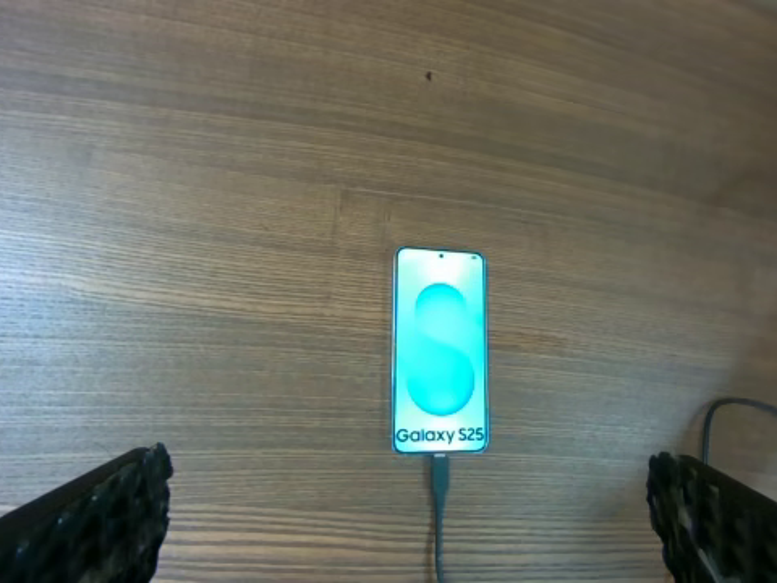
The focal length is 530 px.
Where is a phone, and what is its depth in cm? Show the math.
Pixel: (441, 347)
Edge pixels: (441, 250), (441, 452)
Size in the image = 452 − 250 = 202 px
Actual size ≈ 14.5 cm
Distance from the camera = focal length × actual size / size in the image = 530 × 14.5 / 202 = 38.0 cm
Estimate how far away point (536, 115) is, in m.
0.45
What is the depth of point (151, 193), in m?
0.34
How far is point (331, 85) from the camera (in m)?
0.40
